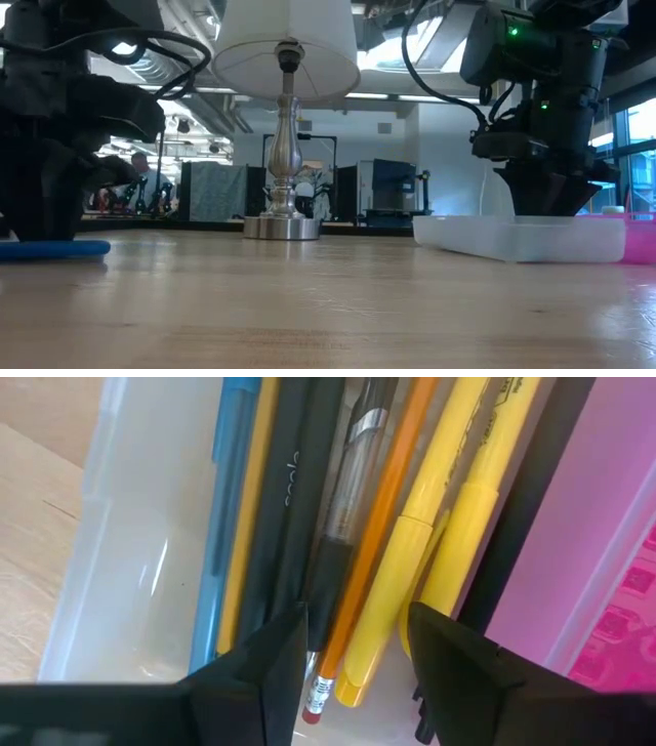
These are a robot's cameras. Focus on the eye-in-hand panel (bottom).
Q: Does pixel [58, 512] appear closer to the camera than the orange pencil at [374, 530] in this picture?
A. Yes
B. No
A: B
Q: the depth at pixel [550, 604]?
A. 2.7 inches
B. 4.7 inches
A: B
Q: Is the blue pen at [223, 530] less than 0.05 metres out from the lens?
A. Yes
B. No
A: B
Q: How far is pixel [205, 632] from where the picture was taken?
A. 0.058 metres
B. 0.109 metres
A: B
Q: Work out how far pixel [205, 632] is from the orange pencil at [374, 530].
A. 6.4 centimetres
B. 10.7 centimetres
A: A
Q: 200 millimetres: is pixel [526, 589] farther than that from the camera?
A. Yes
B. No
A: B
